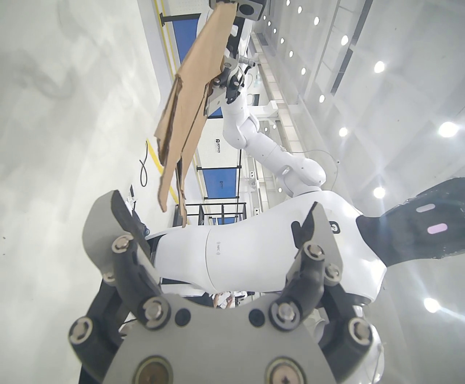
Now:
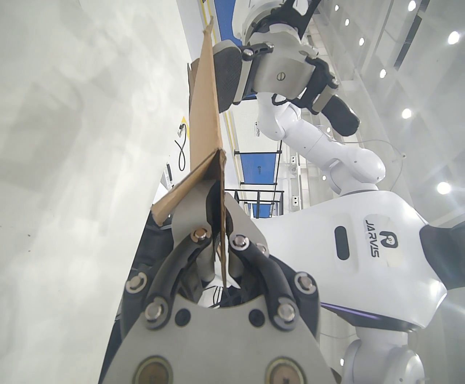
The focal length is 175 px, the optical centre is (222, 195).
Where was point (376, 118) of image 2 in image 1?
[318, 136]
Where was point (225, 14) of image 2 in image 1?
[184, 39]
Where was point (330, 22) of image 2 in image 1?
[277, 53]
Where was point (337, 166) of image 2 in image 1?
[289, 173]
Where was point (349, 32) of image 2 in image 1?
[293, 62]
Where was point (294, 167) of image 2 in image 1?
[253, 181]
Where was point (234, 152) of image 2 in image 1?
[197, 168]
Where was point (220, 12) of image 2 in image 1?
[179, 40]
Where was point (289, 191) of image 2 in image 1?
[251, 204]
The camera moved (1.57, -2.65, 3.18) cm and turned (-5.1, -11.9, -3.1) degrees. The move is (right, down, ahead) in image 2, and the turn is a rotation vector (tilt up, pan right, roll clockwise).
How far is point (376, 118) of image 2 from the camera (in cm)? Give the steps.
In image 1: (318, 136)
Lens distortion: too large to triangulate
Depth by eye ≈ 382.6 cm
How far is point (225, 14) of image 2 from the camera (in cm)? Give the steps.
In image 1: (184, 39)
Lens distortion: too large to triangulate
Depth by eye ≈ 217.0 cm
